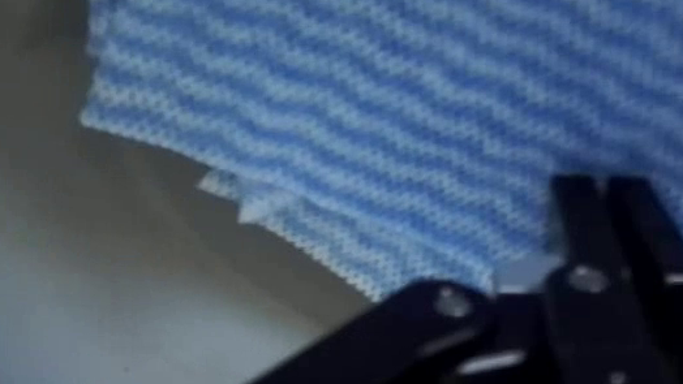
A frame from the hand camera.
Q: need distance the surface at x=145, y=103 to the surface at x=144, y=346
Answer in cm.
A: 5.5 cm.
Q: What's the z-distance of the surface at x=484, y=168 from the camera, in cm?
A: 15.7 cm.
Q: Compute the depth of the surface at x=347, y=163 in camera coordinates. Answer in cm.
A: 16.1 cm.
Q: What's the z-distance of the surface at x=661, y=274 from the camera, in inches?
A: 5.2 in.
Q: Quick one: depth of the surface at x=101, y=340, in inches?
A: 7.2 in.
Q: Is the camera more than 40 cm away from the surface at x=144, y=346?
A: Nope.
